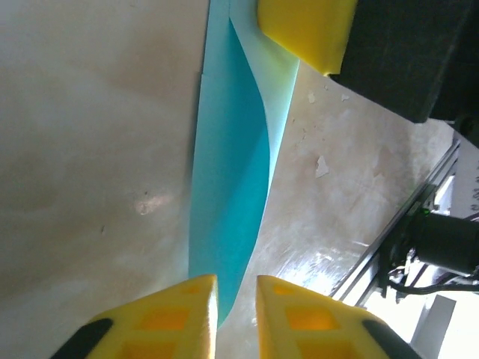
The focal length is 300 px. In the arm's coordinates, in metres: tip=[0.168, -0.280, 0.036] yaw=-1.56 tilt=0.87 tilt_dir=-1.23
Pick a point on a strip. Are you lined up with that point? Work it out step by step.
Strip: pixel (228, 188)
Going straight down, the gripper lands at: (187, 264)
Gap right in the image ≈ 0.021 m
Gap up in the image ≈ 0.027 m
Image right, in the arm's axes = (cos(yaw), sin(yaw)) = (cos(-1.56), sin(-1.56)) = (0.011, -1.000)
Image up, in the arm's axes = (-sin(yaw), cos(yaw)) = (1.000, 0.011)
Move = gap right × image right + gap up × image up = 0.021 × (0.011, -1.000) + 0.027 × (1.000, 0.011) = (0.027, -0.021) m
Target = tip + move = (0.168, -0.280) + (0.027, -0.021) = (0.195, -0.301) m
Distance to move = √(0.027² + (-0.021)²) = 0.034 m
Lined up (within 0.02 m)? 0.034 ≥ 0.02, so no
